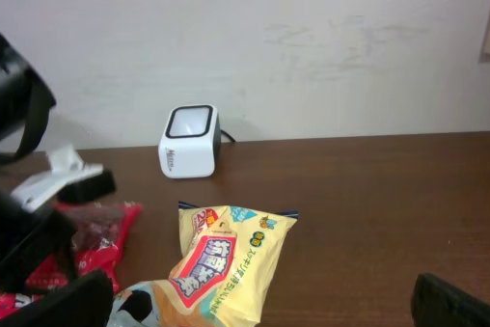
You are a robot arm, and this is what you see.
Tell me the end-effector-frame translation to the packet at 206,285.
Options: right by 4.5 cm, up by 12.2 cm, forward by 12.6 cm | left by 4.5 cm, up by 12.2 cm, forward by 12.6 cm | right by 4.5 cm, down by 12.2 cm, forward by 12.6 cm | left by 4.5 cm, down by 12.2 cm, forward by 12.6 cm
left by 4.5 cm, down by 12.2 cm, forward by 12.6 cm
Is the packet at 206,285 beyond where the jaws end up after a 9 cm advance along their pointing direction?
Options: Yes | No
Yes
